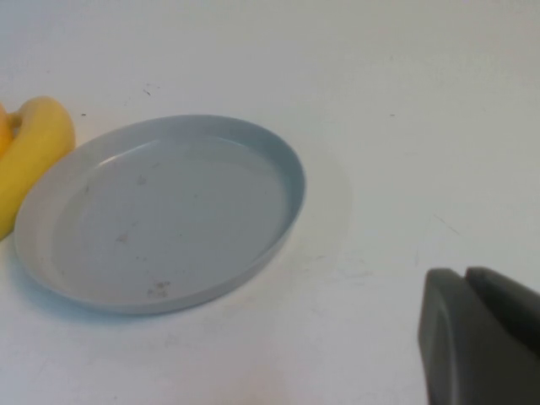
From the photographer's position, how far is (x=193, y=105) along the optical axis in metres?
0.445

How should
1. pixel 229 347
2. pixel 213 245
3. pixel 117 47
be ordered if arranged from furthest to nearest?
pixel 117 47
pixel 213 245
pixel 229 347

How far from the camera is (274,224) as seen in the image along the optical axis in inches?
12.66

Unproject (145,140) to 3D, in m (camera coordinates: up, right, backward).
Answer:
(0.053, -0.092, -0.400)

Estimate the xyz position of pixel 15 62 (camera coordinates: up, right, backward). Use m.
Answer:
(0.150, -0.255, -0.528)

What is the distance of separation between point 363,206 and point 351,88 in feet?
0.509

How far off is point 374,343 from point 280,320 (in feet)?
0.163

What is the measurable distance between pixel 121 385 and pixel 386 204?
19.3 centimetres

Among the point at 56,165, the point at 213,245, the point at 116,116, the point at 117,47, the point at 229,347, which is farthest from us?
the point at 117,47

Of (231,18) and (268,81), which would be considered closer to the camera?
(268,81)

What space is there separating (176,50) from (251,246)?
0.976ft

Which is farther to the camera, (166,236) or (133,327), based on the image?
(166,236)

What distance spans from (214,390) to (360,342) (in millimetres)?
77

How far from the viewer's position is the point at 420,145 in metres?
0.377

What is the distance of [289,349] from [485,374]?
0.634 ft

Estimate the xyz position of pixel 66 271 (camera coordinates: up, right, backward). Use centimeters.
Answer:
(-3.8, -11.9, -30.9)

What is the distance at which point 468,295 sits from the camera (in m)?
0.099

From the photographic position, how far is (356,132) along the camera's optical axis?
395 mm

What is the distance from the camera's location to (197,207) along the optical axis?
1.125ft

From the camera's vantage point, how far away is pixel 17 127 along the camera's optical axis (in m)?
0.415

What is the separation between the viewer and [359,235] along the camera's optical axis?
314 mm

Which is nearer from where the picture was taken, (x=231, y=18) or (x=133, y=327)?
(x=133, y=327)

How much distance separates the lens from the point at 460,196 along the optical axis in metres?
0.334
